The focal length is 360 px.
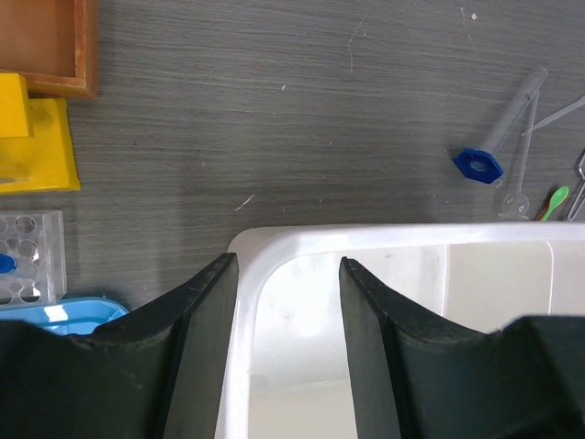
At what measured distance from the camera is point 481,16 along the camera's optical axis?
434mm

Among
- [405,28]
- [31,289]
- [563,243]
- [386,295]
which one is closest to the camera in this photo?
[386,295]

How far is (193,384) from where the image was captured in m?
0.084

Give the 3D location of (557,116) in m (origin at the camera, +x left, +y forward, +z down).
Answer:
(-0.367, 0.493, -0.143)

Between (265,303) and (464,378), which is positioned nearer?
(464,378)

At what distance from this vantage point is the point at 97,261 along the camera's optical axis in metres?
0.330

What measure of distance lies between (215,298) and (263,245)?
92 mm

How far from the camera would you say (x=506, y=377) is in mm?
40

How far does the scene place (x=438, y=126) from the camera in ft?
1.418

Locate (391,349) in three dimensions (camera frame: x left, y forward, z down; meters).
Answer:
(-0.020, 0.072, 0.026)

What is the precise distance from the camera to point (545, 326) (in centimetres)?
3.5

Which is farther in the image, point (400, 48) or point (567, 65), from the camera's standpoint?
point (567, 65)

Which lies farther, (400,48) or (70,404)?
(400,48)

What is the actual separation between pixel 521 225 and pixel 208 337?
0.808ft

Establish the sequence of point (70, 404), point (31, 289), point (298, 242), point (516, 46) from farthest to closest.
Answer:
point (516, 46) > point (31, 289) > point (298, 242) > point (70, 404)

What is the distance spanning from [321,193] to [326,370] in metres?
0.209

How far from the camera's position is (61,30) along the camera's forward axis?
0.297 meters

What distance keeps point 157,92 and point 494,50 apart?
406mm

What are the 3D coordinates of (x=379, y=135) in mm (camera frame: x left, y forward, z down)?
(-99, 409, -95)

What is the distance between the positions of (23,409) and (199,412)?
62 millimetres

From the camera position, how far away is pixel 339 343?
42.4 centimetres

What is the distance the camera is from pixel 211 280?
110mm

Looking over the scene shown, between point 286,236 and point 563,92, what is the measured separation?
1.678ft
